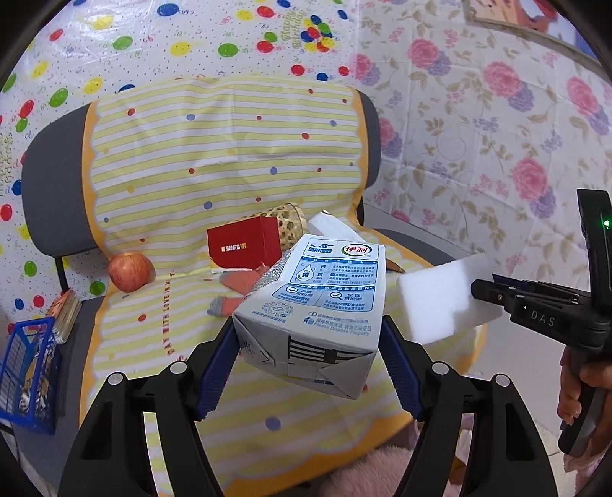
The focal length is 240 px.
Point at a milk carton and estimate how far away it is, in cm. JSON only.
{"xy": [309, 328], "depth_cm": 9.3}
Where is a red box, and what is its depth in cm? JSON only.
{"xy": [249, 244], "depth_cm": 34.8}
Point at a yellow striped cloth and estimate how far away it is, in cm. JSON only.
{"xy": [181, 158], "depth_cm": 31.4}
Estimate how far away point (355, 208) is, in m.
0.567
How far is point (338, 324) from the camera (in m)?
0.096
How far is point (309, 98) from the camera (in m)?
0.405
